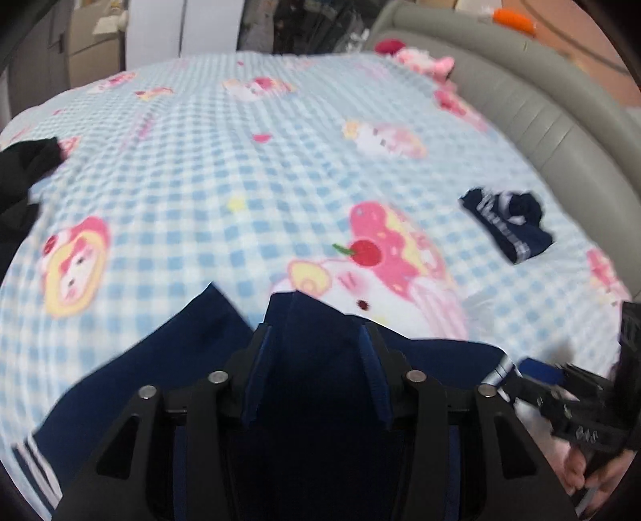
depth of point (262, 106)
The camera is 41.5 cm from point (262, 106).
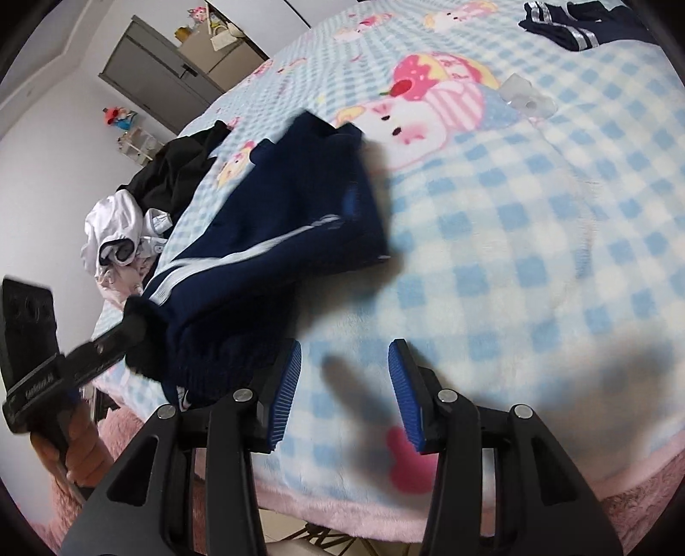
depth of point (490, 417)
The camera is 6.6 cm from point (490, 417).
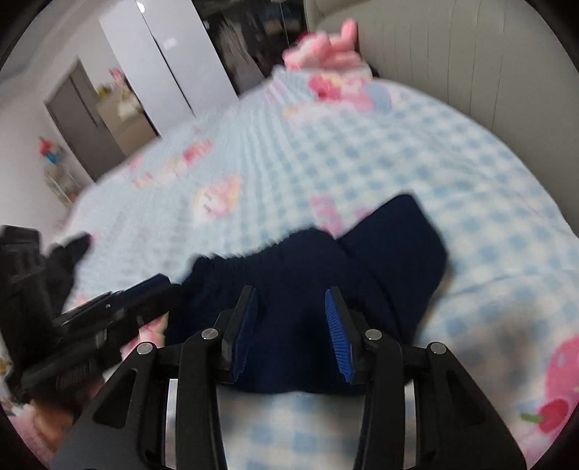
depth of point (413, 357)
The camera is 6.3 cm from point (413, 357).
